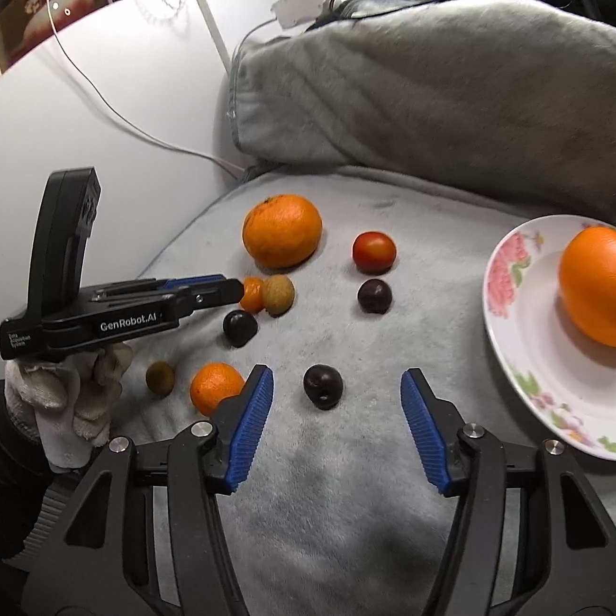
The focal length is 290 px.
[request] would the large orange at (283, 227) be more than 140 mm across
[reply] Nope
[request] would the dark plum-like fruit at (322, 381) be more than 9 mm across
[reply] Yep
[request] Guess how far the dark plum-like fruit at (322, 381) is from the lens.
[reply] The camera sees the dark plum-like fruit at (322, 381) at a depth of 15.5 cm.
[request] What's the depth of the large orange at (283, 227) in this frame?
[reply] The distance from the camera to the large orange at (283, 227) is 22.8 cm.
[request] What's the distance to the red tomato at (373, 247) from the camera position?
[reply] The estimated depth of the red tomato at (373, 247) from the camera is 21.1 cm.
